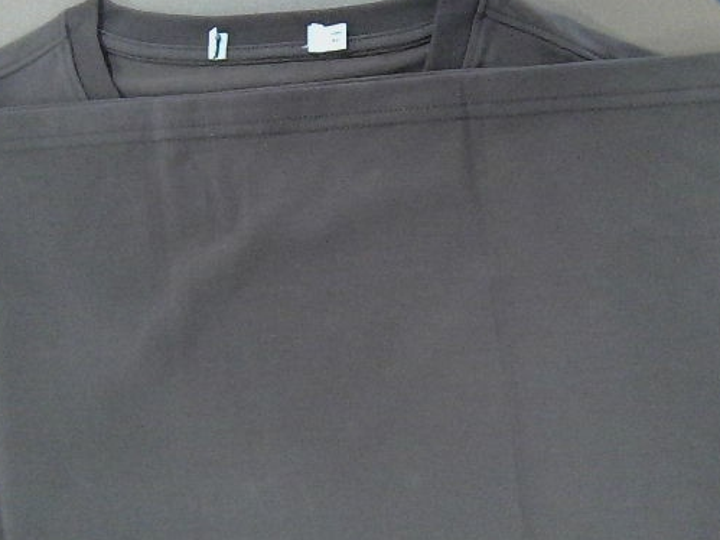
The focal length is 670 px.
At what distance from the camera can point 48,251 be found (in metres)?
0.341

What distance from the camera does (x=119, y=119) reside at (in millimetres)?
330

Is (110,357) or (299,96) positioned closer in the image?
(299,96)

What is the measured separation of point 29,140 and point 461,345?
0.240m

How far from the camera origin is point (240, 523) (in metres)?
0.334

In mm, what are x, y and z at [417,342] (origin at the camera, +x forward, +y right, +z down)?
(319, 27, 35)

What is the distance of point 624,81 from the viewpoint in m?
0.298

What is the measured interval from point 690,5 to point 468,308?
0.166 m

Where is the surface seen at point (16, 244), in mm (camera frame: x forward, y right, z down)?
(344, -178, -13)

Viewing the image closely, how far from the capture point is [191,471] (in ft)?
1.106

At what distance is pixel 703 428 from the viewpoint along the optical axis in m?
0.303

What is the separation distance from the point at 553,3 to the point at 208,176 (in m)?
0.180

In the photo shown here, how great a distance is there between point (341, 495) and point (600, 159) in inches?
7.89

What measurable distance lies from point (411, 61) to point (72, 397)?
0.241m

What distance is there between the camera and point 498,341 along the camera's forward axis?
31.4 centimetres

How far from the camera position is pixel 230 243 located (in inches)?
12.89

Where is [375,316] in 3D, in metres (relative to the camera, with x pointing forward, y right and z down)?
(0.321, 0.008, 0.022)

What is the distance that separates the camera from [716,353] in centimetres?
30.1

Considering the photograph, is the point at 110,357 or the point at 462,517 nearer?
the point at 462,517

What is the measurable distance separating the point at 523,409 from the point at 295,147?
16.4cm

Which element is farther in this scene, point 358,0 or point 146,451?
point 146,451
